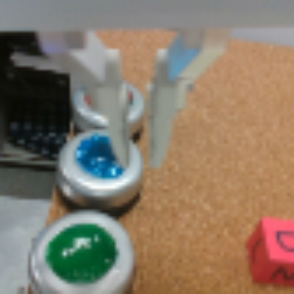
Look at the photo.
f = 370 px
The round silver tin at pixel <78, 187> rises 45 mm from the tabletop.
